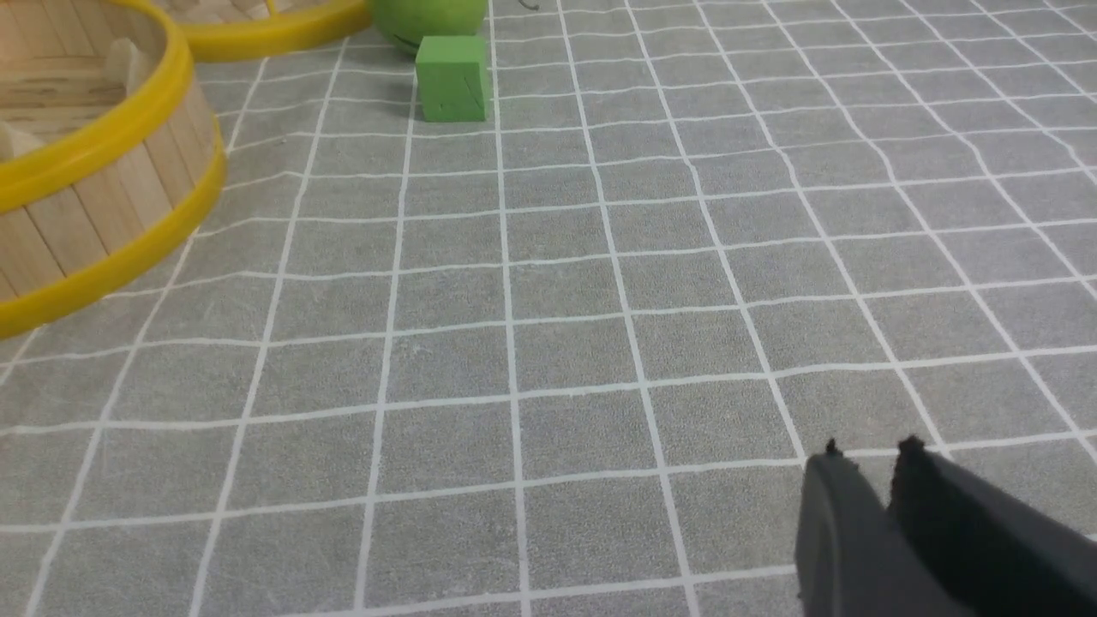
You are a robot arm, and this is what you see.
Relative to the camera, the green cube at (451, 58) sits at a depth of 41.7 centimetres.
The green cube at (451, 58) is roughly 3.8 centimetres across.
